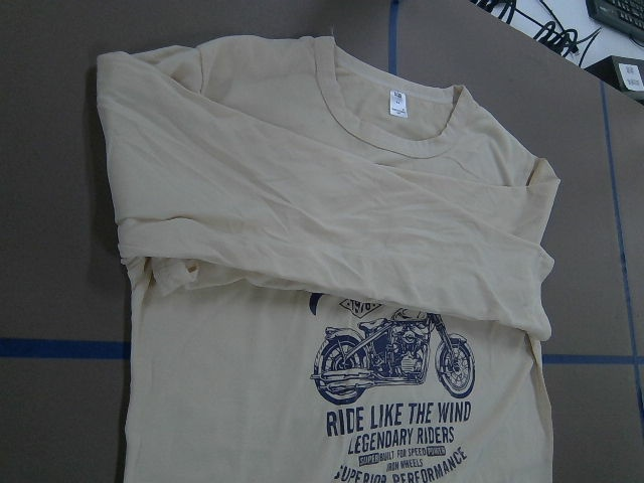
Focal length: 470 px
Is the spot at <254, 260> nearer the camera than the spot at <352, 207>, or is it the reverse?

Weighing the spot at <254, 260> against the spot at <352, 207> for camera distance, the nearer is the spot at <254, 260>.

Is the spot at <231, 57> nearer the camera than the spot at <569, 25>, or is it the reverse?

Weighing the spot at <231, 57> against the spot at <569, 25> for camera distance, the nearer is the spot at <231, 57>.

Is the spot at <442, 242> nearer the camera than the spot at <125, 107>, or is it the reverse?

Weighing the spot at <442, 242> against the spot at <125, 107> for camera distance, the nearer is the spot at <125, 107>.

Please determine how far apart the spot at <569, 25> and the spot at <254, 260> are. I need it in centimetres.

The straight-line distance between the spot at <569, 25> and the spot at <254, 260> is 87.6 centimetres.

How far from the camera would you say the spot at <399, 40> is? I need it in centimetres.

The estimated depth of the spot at <399, 40> from the camera is 46.2 centimetres.

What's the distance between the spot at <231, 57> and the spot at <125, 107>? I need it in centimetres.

As the crow flies, the spot at <231, 57> to the spot at <125, 107> is 9.1 centimetres.

